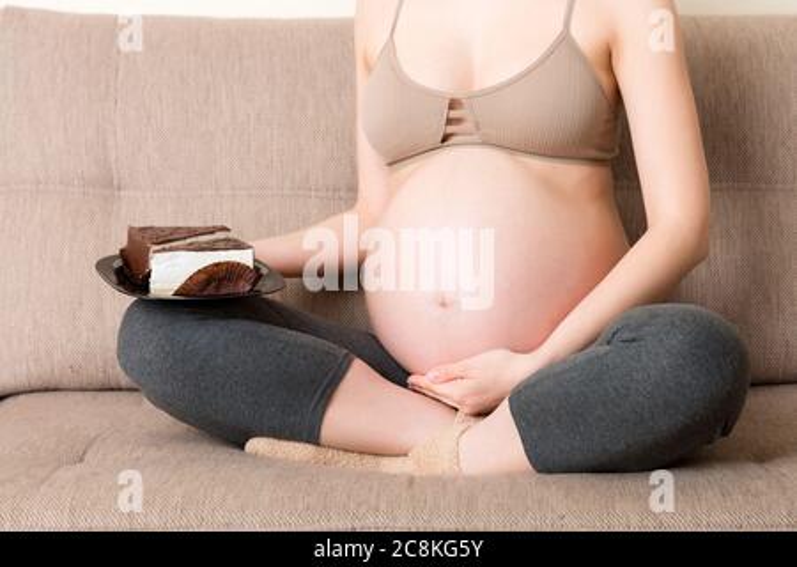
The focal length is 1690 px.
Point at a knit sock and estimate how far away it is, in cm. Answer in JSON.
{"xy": [399, 465], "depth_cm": 179.4}
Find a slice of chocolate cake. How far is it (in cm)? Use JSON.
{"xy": [190, 261], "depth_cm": 184.1}
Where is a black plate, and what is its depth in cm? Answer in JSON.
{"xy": [142, 293], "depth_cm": 181.4}
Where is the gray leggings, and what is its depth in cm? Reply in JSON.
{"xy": [555, 410], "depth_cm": 168.2}
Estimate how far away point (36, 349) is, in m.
2.11
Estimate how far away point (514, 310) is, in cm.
188.6
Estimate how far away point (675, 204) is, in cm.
184.9
